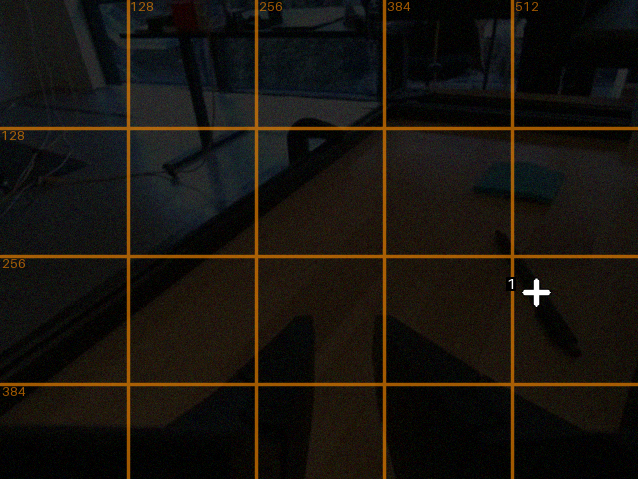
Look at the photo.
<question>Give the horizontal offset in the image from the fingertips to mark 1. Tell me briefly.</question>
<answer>157mm right, approximately.</answer>
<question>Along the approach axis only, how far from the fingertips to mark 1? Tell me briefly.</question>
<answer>Around 202mm to go.</answer>
